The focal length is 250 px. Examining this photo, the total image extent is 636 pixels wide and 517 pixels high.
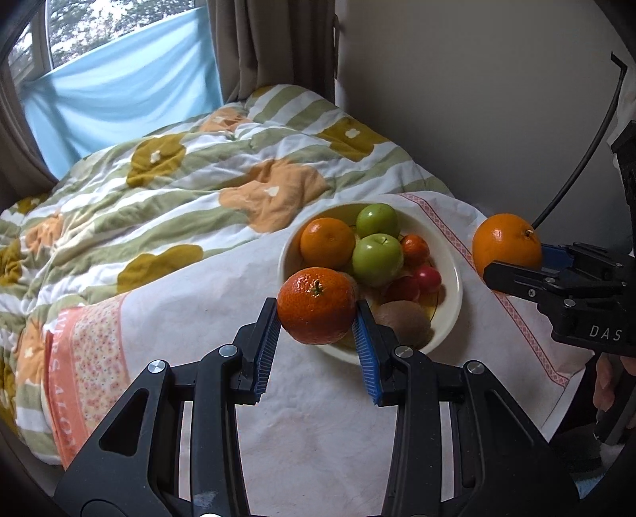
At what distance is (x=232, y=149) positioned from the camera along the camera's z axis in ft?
2.190

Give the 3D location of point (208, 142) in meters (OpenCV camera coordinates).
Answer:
(-0.340, -0.317, 0.671)

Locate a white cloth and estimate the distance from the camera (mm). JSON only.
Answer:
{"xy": [223, 286], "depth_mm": 262}

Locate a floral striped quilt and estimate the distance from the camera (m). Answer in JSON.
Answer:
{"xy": [191, 191], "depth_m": 0.619}

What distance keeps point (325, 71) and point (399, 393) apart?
138.5 cm

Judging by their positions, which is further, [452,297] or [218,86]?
[218,86]

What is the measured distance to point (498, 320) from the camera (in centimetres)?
23.5

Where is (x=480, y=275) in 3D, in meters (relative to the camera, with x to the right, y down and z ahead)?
(0.115, 0.022, 0.143)

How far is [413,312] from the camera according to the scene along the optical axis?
0.201 meters

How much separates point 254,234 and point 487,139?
30.05 inches

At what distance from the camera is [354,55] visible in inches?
36.35

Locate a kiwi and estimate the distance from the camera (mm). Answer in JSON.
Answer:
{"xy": [404, 320], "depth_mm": 195}

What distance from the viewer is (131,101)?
2.727 ft

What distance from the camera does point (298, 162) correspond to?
669 mm

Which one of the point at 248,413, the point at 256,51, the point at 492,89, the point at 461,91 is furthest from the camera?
the point at 256,51

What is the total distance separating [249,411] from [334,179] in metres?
0.586

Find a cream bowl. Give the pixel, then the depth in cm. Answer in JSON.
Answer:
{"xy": [451, 275], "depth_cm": 24.6}

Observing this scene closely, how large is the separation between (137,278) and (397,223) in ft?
1.826

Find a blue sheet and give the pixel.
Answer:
(119,92)

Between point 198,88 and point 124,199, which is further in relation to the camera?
point 198,88

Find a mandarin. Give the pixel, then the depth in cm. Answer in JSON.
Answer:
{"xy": [316, 304], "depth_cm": 10.2}

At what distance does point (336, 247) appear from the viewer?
24.4 cm

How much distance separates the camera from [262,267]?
0.921 ft
